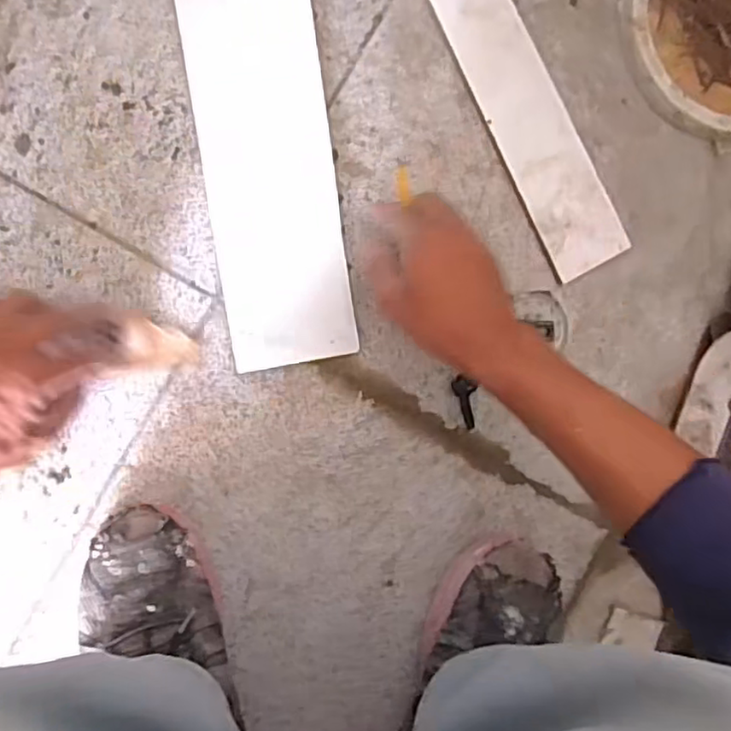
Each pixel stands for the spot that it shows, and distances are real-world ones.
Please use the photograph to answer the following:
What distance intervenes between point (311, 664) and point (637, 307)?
0.414 meters

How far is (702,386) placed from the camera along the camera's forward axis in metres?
0.583

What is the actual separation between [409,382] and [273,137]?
0.229m

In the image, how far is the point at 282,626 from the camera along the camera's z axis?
53.4cm

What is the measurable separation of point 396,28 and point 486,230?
18.2cm

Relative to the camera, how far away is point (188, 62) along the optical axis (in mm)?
485

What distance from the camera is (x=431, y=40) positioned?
52.8 centimetres

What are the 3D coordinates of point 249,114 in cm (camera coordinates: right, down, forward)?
(-9.5, -20.0, 49.7)

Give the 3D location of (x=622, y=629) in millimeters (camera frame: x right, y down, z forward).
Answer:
(218, 228, 576)

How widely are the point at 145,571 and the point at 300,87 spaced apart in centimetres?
39.6

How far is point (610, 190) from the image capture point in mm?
568

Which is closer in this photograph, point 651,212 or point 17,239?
point 17,239

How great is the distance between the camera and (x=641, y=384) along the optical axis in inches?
22.97

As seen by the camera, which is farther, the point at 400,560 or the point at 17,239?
the point at 400,560

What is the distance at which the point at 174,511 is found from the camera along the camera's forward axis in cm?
49.2

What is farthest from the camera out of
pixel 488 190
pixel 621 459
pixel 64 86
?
pixel 488 190

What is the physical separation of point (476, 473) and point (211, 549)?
23.4cm

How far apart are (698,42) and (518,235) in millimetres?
232

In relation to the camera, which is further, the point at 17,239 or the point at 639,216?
the point at 639,216

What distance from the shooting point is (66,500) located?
492 mm

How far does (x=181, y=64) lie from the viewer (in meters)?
0.491

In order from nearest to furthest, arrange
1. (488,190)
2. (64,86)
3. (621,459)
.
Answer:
(621,459)
(64,86)
(488,190)

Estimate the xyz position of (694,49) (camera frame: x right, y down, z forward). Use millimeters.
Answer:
(281, -275, 573)
